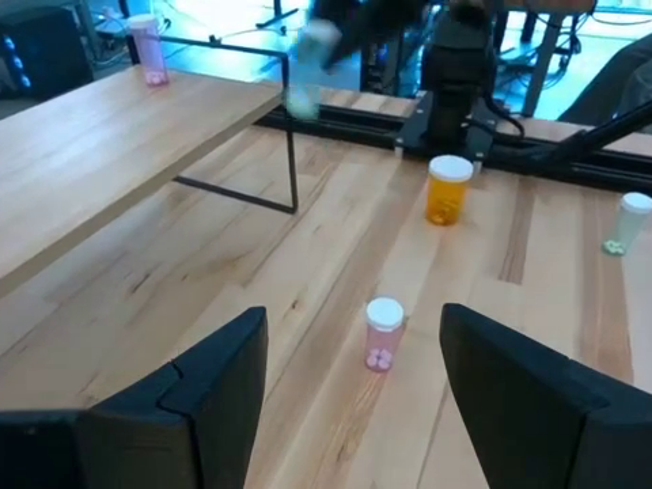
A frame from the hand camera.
- breadth of the small pink bottle at <385, 311>: 26 millimetres
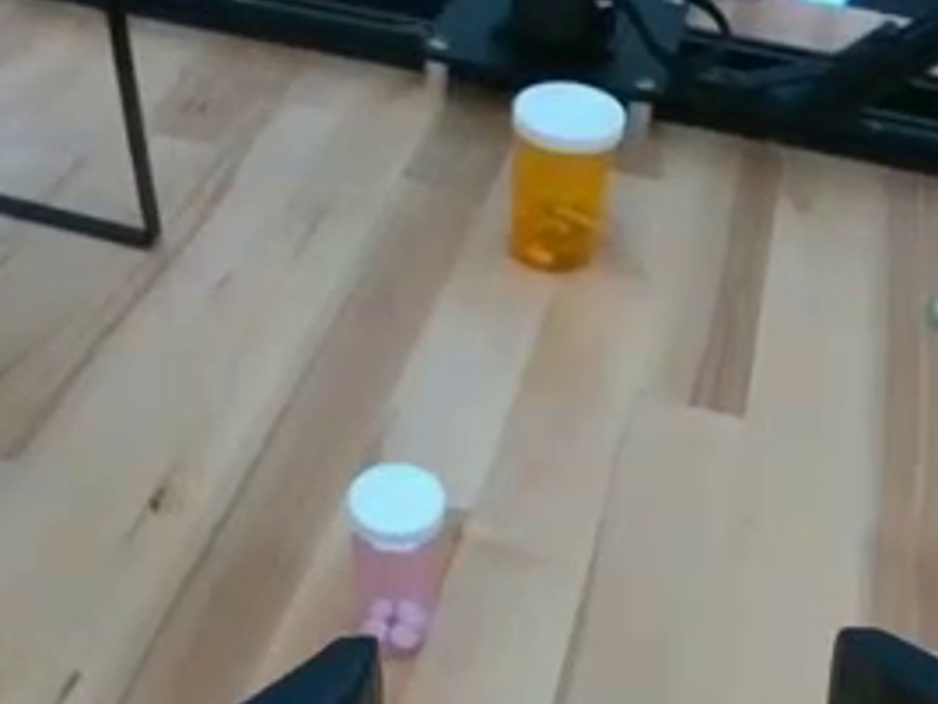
- breadth of the small pink white-capped bottle at <393, 499>: 25 millimetres
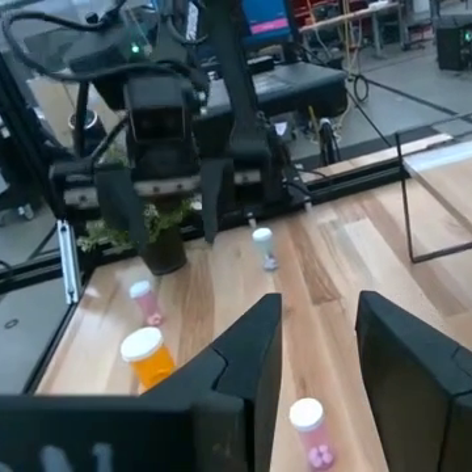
- breadth of the white cap at <306, 411>: 25 millimetres
